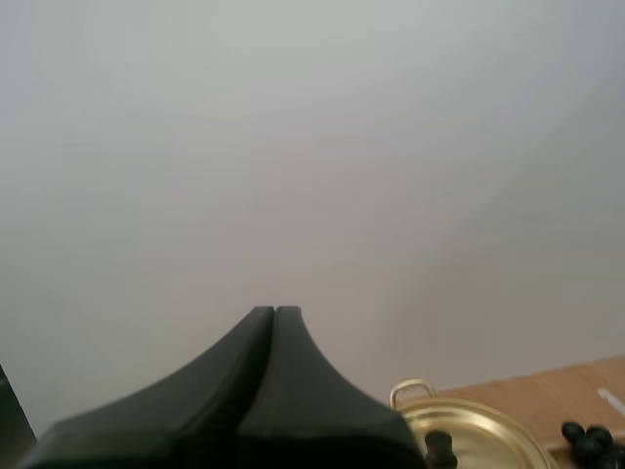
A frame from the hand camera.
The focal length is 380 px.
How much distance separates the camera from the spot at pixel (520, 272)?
20.3 in
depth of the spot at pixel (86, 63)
17.0 in
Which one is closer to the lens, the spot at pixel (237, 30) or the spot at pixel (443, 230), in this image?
the spot at pixel (237, 30)
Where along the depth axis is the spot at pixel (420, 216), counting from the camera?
19.6 in
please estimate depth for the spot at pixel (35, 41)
16.6 in
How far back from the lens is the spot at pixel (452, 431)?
15.1 in
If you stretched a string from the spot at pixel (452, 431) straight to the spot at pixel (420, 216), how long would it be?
9.9 in
